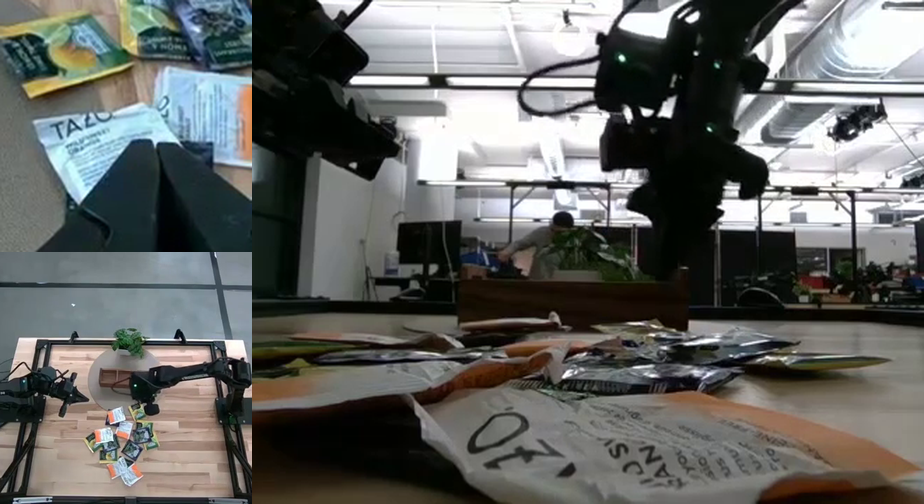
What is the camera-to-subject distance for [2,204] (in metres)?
0.276

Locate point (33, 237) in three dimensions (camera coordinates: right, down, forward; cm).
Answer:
(-4.4, 5.2, 26.6)

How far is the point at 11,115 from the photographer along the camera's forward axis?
12.43 inches

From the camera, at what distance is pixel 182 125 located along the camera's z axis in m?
0.320

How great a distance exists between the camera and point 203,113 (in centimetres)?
32.7

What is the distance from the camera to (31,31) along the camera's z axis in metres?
0.364

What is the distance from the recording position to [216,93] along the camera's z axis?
0.337m

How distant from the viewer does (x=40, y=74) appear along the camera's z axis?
1.102 feet

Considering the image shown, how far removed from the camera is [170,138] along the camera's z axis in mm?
310

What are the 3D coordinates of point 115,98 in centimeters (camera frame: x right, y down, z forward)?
(-0.6, -1.7, 33.2)

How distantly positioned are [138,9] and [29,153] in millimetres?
144

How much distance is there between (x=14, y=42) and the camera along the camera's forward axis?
0.355 m

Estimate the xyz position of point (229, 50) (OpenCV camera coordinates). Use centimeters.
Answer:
(6.8, -5.0, 36.6)
